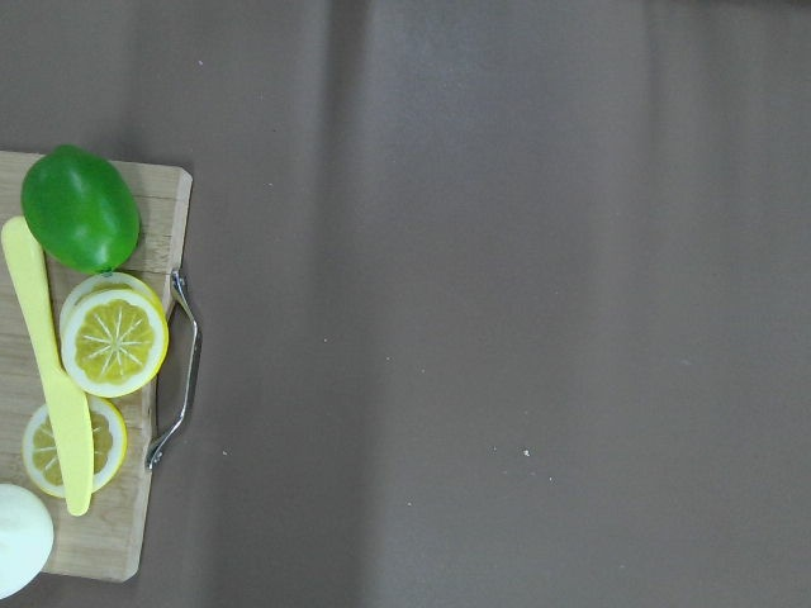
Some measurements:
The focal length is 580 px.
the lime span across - 5.4 centimetres.
